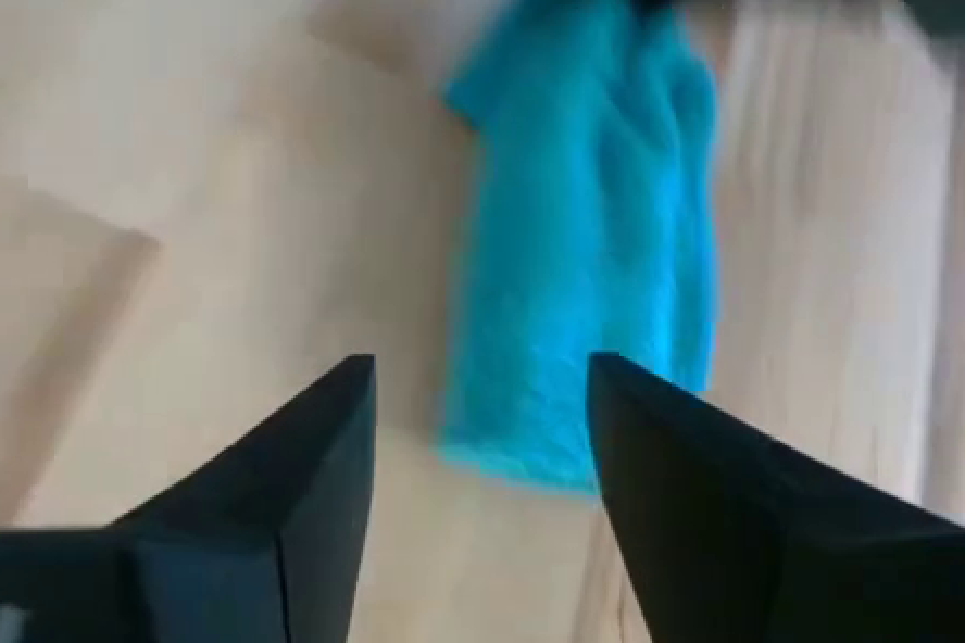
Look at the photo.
Would you say the blue towel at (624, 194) is less than 18 cm from the gripper's fingertips? Reply YES or NO. YES
